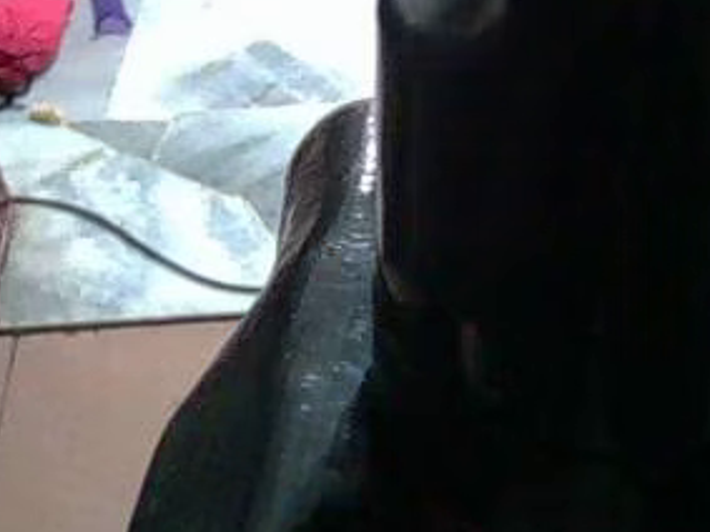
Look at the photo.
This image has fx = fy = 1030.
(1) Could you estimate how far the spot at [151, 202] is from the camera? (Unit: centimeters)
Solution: It's roughly 115.4 cm from the lens.
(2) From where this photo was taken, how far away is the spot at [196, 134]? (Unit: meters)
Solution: About 1.228 m.
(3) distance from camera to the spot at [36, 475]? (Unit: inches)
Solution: 37.0 in.
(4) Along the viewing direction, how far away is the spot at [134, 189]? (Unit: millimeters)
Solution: 1165 mm or so.
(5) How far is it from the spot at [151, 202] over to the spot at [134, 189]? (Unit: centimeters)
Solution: The distance is about 2.9 cm.
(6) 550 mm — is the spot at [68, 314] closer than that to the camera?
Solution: no
